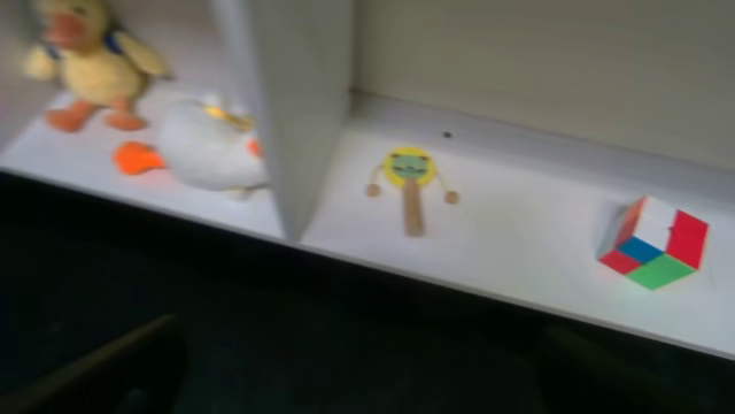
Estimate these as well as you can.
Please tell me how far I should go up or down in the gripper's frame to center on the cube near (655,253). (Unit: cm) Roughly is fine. Down by 9 cm
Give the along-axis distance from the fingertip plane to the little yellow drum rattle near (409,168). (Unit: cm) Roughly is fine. 26 cm
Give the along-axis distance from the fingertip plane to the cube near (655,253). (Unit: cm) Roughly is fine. 16 cm
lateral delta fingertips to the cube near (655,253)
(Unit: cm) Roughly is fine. Right by 22 cm
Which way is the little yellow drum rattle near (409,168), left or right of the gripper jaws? Right
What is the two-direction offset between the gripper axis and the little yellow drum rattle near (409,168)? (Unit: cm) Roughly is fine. Right by 4 cm, down by 6 cm
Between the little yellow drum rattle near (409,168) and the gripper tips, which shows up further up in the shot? The little yellow drum rattle near (409,168)
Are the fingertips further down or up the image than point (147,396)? Up
